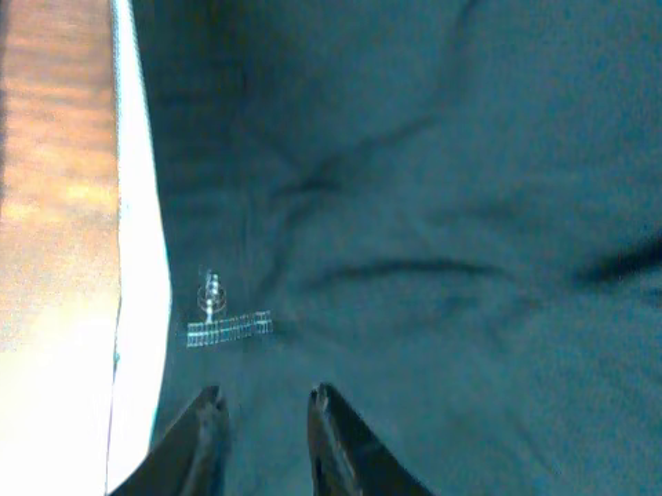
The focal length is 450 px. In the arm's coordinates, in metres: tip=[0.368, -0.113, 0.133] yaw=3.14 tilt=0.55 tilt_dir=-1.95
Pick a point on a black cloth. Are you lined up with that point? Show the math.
Black cloth: at (428, 156)
Where the gripper would land: (206, 326)
Error right in the image ~ 0.128 m
Error up in the image ~ 0.098 m
Image right, in the arm's axes = (cos(yaw), sin(yaw)) = (cos(3.14), sin(3.14)) = (-1.000, 0.002)
Image up, in the arm's axes = (-sin(yaw), cos(yaw)) = (-0.002, -1.000)
Move = error right * image right + error up * image up = 0.128 * (-1.000, 0.002) + 0.098 * (-0.002, -1.000) = (-0.128, -0.098) m
Target = tip + move = (0.368, -0.113) + (-0.128, -0.098) = (0.240, -0.211) m
Length of the move = sqrt((-0.128)**2 + (-0.098)**2) = 0.161 m
Lined up (within 0.02 m)? 0.161 >= 0.02, so no
